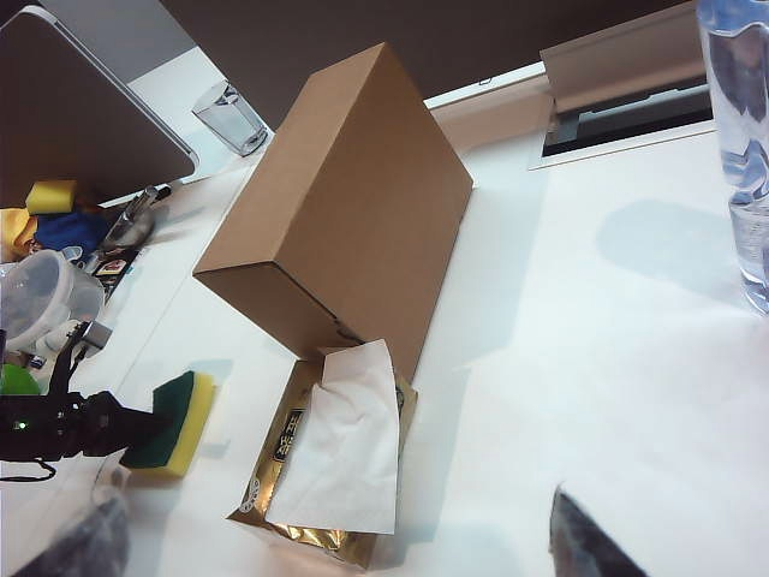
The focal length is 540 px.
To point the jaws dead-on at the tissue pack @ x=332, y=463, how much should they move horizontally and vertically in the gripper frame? 3.6 cm to the left; 21.9 cm down
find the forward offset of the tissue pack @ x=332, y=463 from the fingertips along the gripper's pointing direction 19.5 cm
